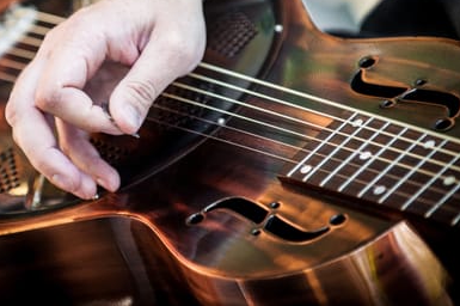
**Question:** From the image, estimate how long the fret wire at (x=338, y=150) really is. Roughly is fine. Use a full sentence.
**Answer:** The longest visible dimension of the fret wire at (x=338, y=150) is 51 mm.

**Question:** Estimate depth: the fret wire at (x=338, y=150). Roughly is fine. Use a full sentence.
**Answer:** Relative to the camera, the fret wire at (x=338, y=150) sits at a depth of 715 mm.

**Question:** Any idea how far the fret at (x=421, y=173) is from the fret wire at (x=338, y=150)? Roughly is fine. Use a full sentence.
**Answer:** In the real scene, the fret at (x=421, y=173) and the fret wire at (x=338, y=150) are separated by 59 mm, point to point.

